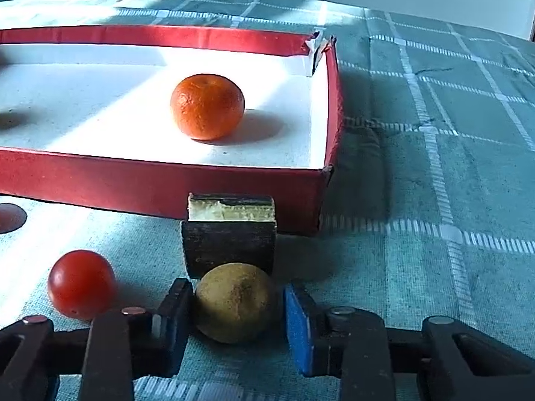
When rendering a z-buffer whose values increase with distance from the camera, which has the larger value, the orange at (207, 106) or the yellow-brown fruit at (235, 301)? The orange.
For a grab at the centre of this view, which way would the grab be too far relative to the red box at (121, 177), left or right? Right.
